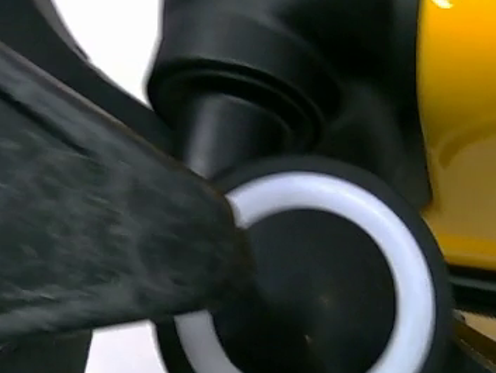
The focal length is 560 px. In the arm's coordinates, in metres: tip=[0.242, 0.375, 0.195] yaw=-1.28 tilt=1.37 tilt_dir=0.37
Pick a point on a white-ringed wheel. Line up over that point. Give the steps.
White-ringed wheel: pixel (301, 304)
Going straight down, the gripper lands at: (241, 309)
Offset right in the image ≈ 0.030 m
Offset up in the image ≈ -0.016 m
Image right, in the arm's axes = (cos(yaw), sin(yaw)) = (cos(-1.28), sin(-1.28)) = (0.287, -0.958)
Image up, in the arm's axes = (-sin(yaw), cos(yaw)) = (0.958, 0.287)
Move = offset right × image right + offset up × image up = 0.030 × (0.287, -0.958) + (-0.016) × (0.958, 0.287) = (-0.007, -0.033) m
Goal = tip + move = (0.242, 0.375) + (-0.007, -0.033) = (0.235, 0.342) m
Length of the move = √((-0.007)² + (-0.033)²) = 0.034 m
Already lined up (within 0.02 m)? 0.034 ≥ 0.02, so no
